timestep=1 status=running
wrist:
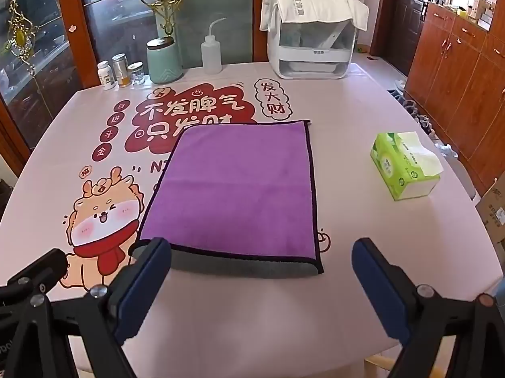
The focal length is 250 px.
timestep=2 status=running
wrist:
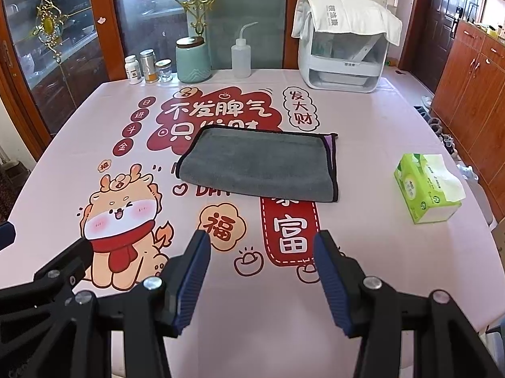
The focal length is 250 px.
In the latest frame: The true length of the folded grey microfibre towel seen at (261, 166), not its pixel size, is 313 mm.
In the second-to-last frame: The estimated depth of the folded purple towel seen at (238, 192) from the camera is 435 mm.
